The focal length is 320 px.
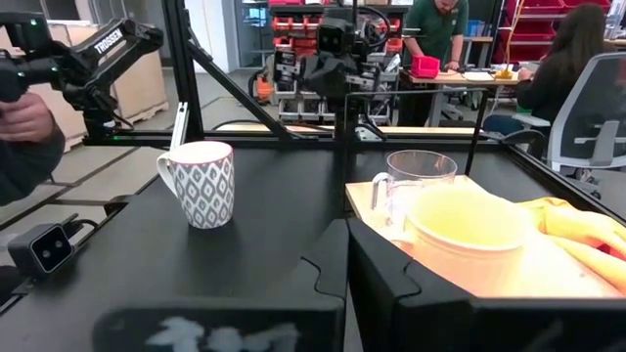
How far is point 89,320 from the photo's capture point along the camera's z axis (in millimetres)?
311

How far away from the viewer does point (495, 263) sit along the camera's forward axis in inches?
7.91

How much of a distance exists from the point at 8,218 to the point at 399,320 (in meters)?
3.11

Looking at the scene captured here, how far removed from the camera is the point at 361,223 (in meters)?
0.10

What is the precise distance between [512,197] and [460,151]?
218mm

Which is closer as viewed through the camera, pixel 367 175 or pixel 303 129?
pixel 367 175

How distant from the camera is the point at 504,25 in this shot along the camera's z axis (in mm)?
3563

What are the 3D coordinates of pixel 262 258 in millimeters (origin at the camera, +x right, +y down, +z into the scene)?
(-65, 99, 394)

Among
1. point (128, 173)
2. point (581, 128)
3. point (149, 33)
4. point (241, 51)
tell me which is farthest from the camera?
point (241, 51)

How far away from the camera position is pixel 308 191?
0.56m

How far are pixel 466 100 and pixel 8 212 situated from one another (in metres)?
4.38

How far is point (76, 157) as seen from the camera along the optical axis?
321.6 cm

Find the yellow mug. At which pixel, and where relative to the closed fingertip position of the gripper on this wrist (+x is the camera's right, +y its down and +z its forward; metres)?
(469, 235), offset (0.114, 0.026, 0.143)

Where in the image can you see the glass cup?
[416, 176]

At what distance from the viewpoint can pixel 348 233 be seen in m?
0.09

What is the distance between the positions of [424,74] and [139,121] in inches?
130.36

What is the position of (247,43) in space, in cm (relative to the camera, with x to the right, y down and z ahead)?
(-103.8, -210.6, 487.8)

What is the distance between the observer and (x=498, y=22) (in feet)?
11.60

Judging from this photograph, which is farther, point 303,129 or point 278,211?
point 303,129
